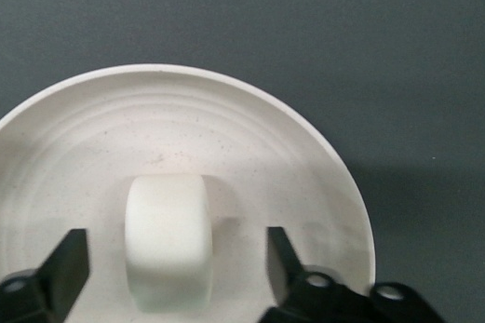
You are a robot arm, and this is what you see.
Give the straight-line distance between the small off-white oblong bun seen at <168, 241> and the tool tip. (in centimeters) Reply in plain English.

Measured from the fingertips, the small off-white oblong bun seen at <168, 241> is 2.3cm away.

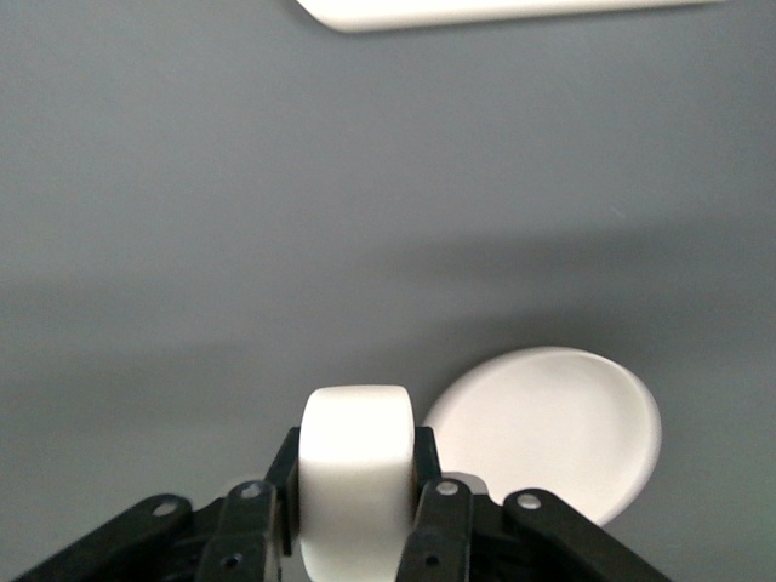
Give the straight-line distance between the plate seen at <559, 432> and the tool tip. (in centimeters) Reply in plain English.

Measured from the fingertips, the plate seen at <559, 432> is 30.4cm away.

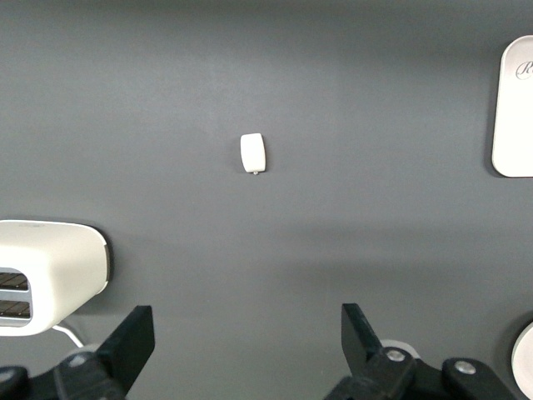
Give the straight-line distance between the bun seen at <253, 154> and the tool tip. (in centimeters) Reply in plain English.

Measured from the fingertips, the bun seen at <253, 154> is 39.4cm away.

